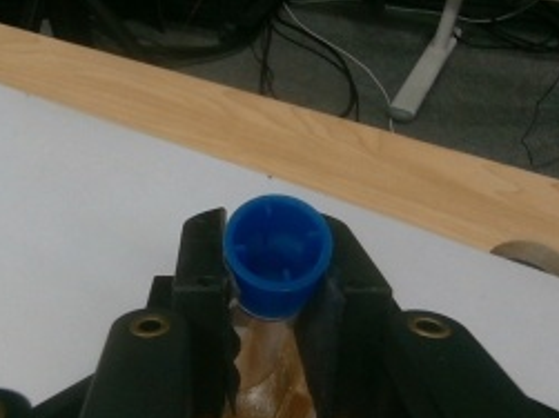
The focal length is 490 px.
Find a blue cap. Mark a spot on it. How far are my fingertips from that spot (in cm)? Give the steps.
Where the fingertips would meet: at (251, 254), depth ≈ 11.2 cm
Blue cap: at (277, 239), depth ≈ 8.7 cm
Ahead = object depth - fingertip depth = 8.7 - 11.2 = -2.5 cm
Right of the fingertips ≈ 0.3 cm
Down from the fingertips ≈ -0.4 cm
Straight-line distance = √(ahead² + right² + down²) = √((-2.5)² + 0.3² + (-0.4)²) = 2.5 cm
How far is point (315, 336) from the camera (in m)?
0.085
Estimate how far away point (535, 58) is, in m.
1.449
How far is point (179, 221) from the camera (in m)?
0.272
